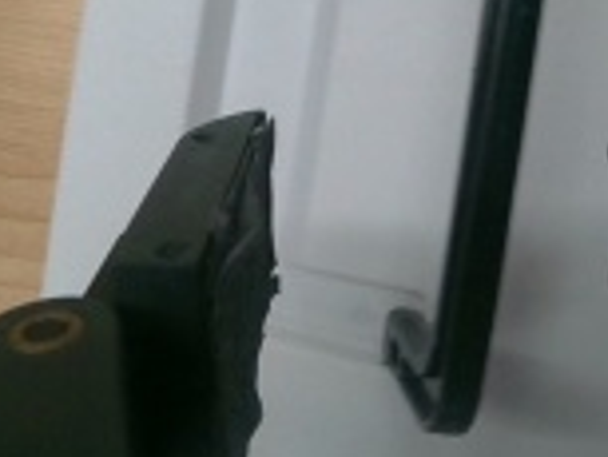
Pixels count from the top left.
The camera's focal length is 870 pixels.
The estimated distance from the surface at <351, 335> to the surface at <232, 391> is 10 cm.
Along the camera's viewing axis, the surface at <347, 125> is 18 cm out.
The depth of the surface at <443, 137> is 17 cm.
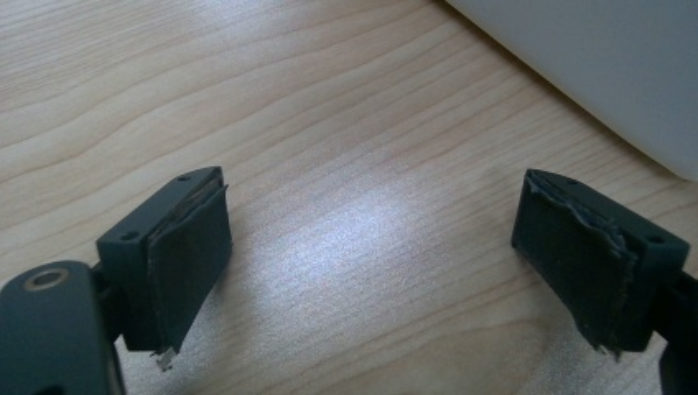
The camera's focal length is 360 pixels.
The estimated distance from the surface at <348, 295> to the surface at <539, 259> is 5 cm.
Along the camera's viewing axis, the surface at <188, 33> is 13 cm out.
The depth of the surface at <539, 259> is 8 cm.
